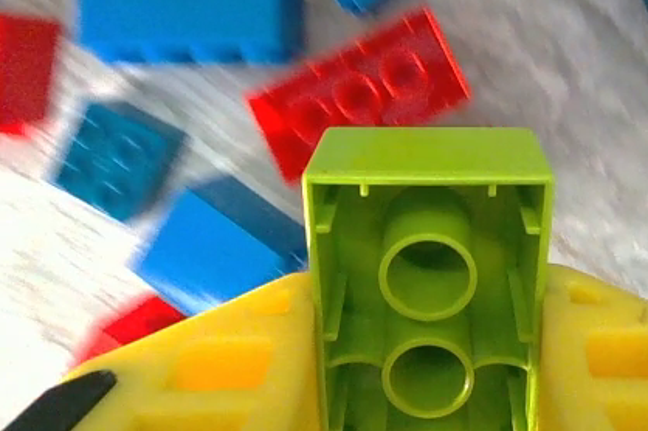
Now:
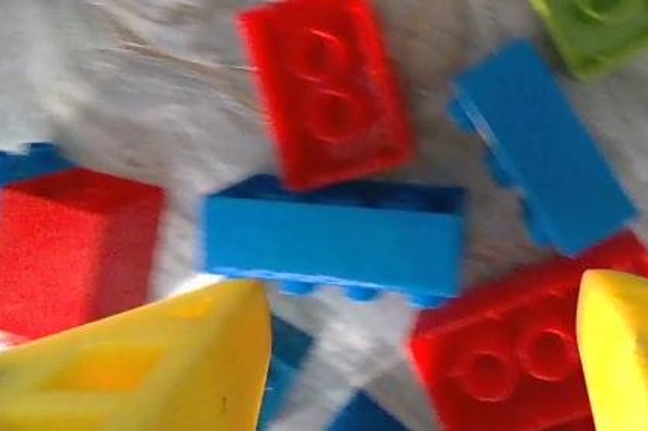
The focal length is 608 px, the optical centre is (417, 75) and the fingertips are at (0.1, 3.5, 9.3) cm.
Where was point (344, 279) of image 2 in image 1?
[196, 42]
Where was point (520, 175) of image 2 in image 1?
out of view
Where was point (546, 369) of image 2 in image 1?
[358, 115]
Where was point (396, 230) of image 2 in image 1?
out of view
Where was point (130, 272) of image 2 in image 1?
[30, 78]
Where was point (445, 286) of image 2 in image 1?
[270, 34]
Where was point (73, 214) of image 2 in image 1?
out of view
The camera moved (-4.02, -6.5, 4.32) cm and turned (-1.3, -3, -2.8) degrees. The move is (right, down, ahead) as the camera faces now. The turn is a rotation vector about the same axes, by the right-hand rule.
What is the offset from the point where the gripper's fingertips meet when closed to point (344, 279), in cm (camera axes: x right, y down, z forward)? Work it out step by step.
Match in image 1: (196, 42)
Lens distortion: small
Without the rotation = (196, 42) rotated by (1.3, 3, 2.8) degrees = (233, 19)
Parallax in y = 19 − 279 = -260 px
Pixels from centre = 19 − 75 = -56 px
Depth = (focal length × move down − pixels from centre × move ahead) / parallax = (608 × (-6.5) − (-56) × 4.32) / (-260) = (-3952 − (-241.92)) / (-260) = -3710.08 / (-260) = 14.3 cm
Right of the camera = (x − centre x) × depth / focal length = (344 − 417) × 14.3 / 608 = -1.7 cm
Down from the camera = (y − centre y) × depth / focal length = (279 − 75) × 14.3 / 608 = 4.8 cm
From the fingertips = (right, down, depth) − fingertips = (-1.7, 4.8, 14.3) − (0.1, 3.5, 9.3) = (-1.8, 1.3, 5.0) cm
Between the fingers? no
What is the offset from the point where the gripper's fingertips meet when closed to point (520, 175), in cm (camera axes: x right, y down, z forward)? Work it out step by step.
Match in image 1: out of view, so can't triangulate
Estimated depth ≈ 13.7 cm
Right of the camera = (x − centre x) × depth / focal length = (520 − 417) × 13.7 / 608 = 2.3 cm
Down from the camera = (y − centre y) × depth / focal length = (175 − 75) × 13.7 / 608 = 2.3 cm
From the fingertips = (right, down, depth) − fingertips = (2.3, 2.3, 13.7) − (0.1, 3.5, 9.3) = (2.2, -1.2, 4.4) cm
Between the fingers? no
